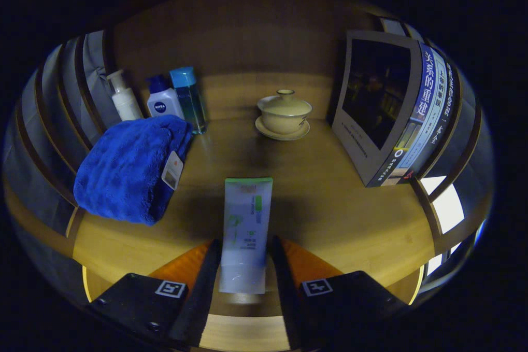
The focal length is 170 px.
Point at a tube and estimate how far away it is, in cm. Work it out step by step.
Pixel: (245, 230)
Edge pixels: (223, 235), (267, 237)
Size in the image = √((267 - 223)² + (237 - 235)²) = 44 px
True size ≈ 3.9 cm
Depth = focal length × true size / size in the image = 170 × 3.9 / 44 = 15.1 cm
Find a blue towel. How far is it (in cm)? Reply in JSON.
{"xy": [129, 168], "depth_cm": 16.7}
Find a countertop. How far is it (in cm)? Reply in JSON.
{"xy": [326, 199], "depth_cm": 18.9}
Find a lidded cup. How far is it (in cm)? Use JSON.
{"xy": [283, 114], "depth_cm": 21.6}
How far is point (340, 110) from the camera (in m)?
0.247
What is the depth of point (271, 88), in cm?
27.1
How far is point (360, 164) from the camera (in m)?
0.205
